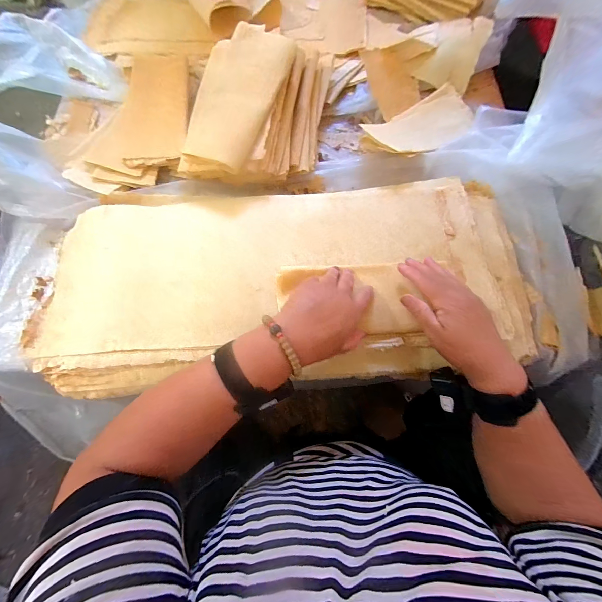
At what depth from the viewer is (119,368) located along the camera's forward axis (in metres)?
0.380

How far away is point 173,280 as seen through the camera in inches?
16.13

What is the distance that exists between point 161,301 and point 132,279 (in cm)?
6.6

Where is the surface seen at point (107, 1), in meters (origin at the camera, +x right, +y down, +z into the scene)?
(-0.517, -0.800, 0.701)

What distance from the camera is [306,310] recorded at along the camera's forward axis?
297 mm

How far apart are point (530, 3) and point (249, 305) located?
62.6cm

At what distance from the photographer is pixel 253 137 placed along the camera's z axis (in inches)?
16.91

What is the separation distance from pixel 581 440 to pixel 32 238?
974 millimetres

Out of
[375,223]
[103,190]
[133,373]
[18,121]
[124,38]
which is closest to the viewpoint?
[133,373]

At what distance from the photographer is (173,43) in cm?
63.7

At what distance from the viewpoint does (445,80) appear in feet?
1.794

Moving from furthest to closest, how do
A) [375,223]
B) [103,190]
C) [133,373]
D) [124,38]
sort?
[124,38]
[103,190]
[375,223]
[133,373]

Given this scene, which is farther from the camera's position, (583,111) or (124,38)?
(124,38)

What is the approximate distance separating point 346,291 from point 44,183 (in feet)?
1.810

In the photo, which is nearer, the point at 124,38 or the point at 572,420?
the point at 572,420

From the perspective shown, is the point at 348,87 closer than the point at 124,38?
Yes

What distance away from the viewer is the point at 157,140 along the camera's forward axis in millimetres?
511

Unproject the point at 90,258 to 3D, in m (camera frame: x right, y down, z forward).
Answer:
(-0.347, -0.070, 0.434)

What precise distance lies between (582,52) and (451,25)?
11.73 inches

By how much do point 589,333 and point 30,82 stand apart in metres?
1.166

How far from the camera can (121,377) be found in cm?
38.4

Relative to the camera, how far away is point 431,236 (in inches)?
16.73

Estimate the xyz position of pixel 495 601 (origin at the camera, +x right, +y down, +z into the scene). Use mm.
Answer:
(139, 215, 188)
